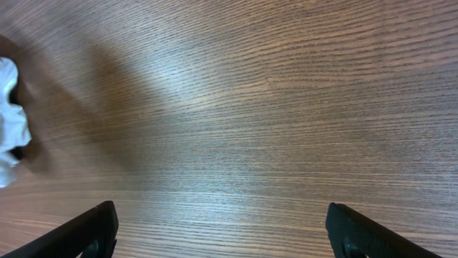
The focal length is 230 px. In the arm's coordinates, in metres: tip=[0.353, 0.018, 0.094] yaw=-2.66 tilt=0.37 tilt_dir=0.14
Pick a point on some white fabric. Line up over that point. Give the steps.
White fabric: pixel (15, 133)
Going straight down, the gripper lands at: (271, 134)
Error right in the image: about -0.354 m
Error up in the image: about -0.043 m
Image right, in the arm's axes = (cos(yaw), sin(yaw)) = (cos(-2.66), sin(-2.66)) = (-0.886, -0.463)
Image up, in the arm's axes = (-sin(yaw), cos(yaw)) = (0.463, -0.886)
Move = error right * image right + error up * image up = -0.354 * (-0.886, -0.463) + (-0.043) * (0.463, -0.886) = (0.294, 0.202) m
Target = tip + move = (0.353, 0.018) + (0.294, 0.202) = (0.647, 0.220) m
Length of the move = sqrt(0.294^2 + 0.202^2) = 0.357 m
Lined up before the move (within 0.02 m)? 0.357 >= 0.02, so no
